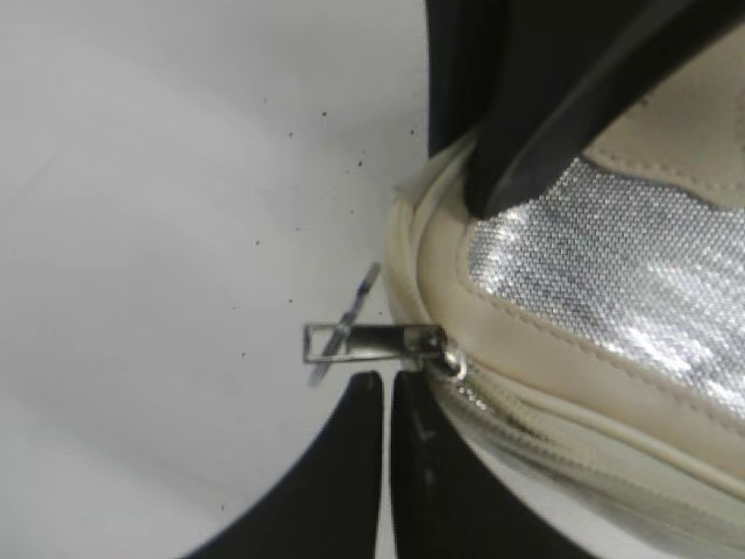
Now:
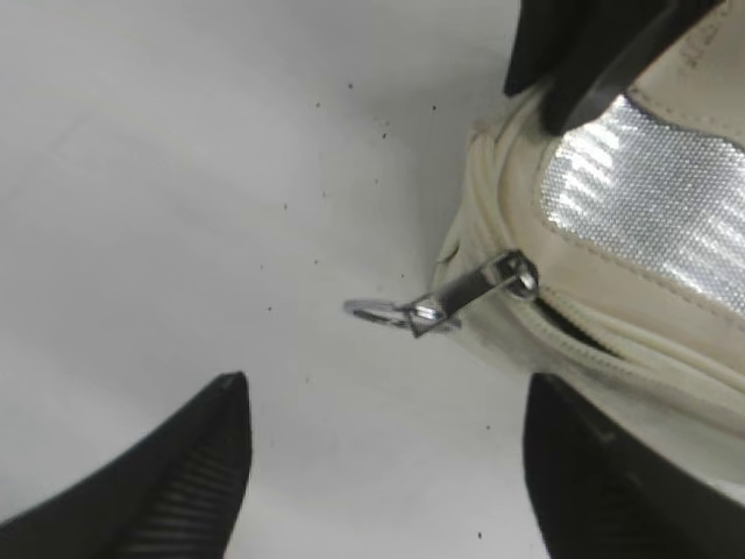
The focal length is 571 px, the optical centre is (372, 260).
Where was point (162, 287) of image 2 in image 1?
[131, 332]
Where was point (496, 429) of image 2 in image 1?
hidden
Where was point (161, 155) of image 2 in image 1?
[129, 194]
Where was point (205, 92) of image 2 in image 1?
[173, 127]
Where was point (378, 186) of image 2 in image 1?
[353, 219]
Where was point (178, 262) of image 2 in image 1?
[147, 306]
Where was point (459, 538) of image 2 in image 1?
out of view
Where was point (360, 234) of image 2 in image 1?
[334, 271]
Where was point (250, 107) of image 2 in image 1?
[220, 141]
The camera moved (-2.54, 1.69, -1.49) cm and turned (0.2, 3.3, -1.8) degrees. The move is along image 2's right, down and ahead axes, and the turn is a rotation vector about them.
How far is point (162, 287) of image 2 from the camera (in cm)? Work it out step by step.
Match in image 1: (131, 332)
Lens distortion: small
With the camera's turn undone = (131, 332) rotated by (-0.2, -3.3, 1.8) degrees = (89, 328)
Shift in x = 89 − 162 = -73 px
Pixels from centre = 89 − 372 = -283 px
Depth = (focal length × move right − pixels from centre × move ahead) ÷ shift = (571 × (-2.54) − (-283) × (-1.49)) ÷ (-73) = (-1450.34 − 421.67) ÷ (-73) = -1872.01 ÷ (-73) = 25.6 cm
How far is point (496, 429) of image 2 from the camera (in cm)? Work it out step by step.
Match in image 1: hidden, so can't triangulate
Estimated depth ≈ 24.4 cm
